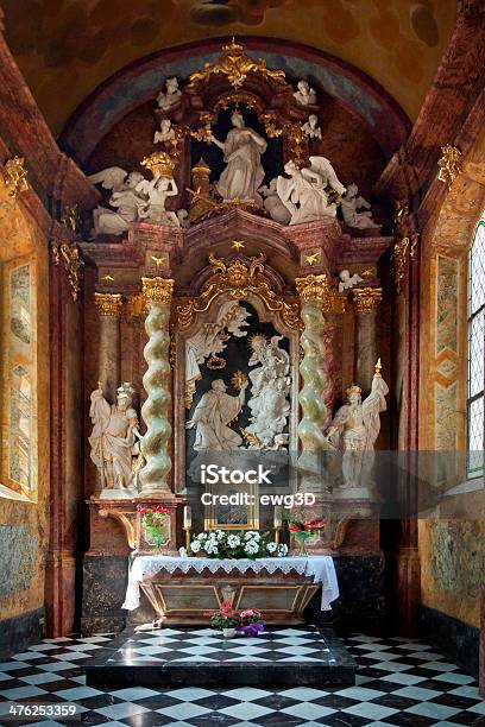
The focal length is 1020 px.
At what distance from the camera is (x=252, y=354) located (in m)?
13.6

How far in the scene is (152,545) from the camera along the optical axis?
12.6m

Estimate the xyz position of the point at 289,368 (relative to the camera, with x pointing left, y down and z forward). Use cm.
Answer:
(-62, 7, 1354)

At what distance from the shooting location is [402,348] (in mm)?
13055

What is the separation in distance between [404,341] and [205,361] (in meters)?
2.68

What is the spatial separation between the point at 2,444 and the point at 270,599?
354 cm

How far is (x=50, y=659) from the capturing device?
34.9 feet

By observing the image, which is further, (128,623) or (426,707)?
(128,623)

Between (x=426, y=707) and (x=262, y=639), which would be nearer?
(x=426, y=707)

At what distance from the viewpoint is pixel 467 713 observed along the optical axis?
8258 millimetres

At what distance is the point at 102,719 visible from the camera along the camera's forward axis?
7.99 m

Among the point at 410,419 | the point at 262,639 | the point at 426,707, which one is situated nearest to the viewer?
the point at 426,707

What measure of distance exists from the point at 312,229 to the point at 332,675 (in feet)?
19.4

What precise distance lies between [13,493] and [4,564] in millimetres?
1211

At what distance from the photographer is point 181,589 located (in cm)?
1159

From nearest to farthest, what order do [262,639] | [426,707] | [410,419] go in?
[426,707] < [262,639] < [410,419]

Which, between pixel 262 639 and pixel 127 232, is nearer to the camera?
pixel 262 639

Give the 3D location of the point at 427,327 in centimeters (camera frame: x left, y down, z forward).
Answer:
(-224, -44, 1238)

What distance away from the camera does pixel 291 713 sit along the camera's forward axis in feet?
26.9

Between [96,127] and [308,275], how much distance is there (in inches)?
142

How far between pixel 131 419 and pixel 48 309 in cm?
179

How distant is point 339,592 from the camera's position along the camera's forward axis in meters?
12.6

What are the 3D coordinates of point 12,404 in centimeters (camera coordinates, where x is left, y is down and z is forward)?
(269, 48, 1195)
